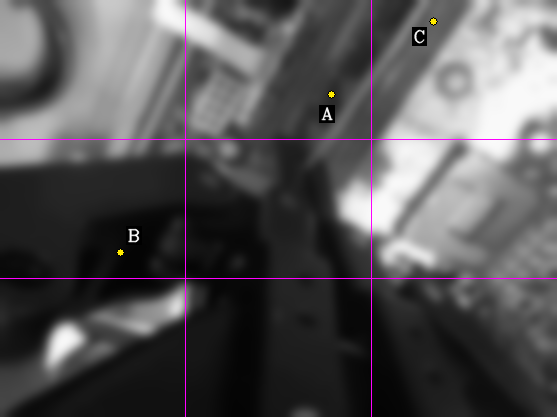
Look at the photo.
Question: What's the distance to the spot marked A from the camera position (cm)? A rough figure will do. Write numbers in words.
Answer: seventeen centimetres

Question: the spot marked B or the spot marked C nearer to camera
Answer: the spot marked B

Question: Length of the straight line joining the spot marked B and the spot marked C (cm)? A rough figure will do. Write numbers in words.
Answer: twelve centimetres

